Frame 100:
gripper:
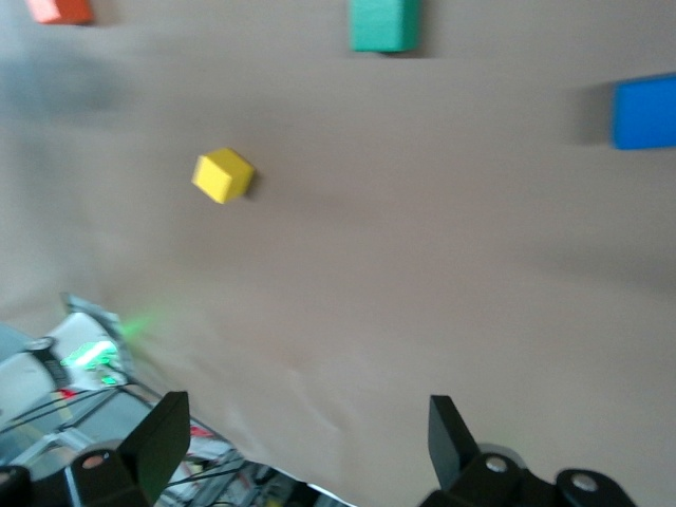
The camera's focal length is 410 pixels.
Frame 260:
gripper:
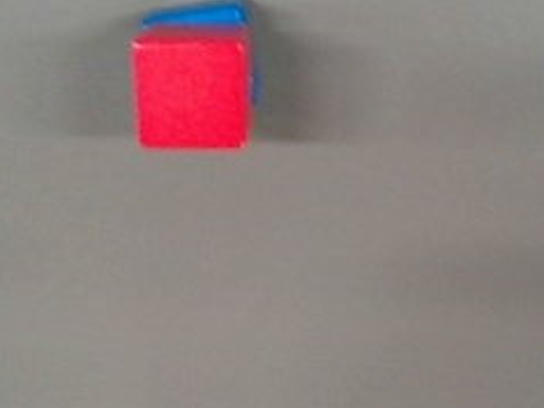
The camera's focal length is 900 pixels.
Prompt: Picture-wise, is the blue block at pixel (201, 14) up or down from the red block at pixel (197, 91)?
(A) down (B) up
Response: B

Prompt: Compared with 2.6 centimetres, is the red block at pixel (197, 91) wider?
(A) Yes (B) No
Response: A

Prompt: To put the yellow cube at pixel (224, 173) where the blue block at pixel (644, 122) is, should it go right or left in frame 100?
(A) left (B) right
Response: B

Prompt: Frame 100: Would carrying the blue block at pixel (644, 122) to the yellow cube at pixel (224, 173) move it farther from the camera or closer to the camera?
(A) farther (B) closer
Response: A

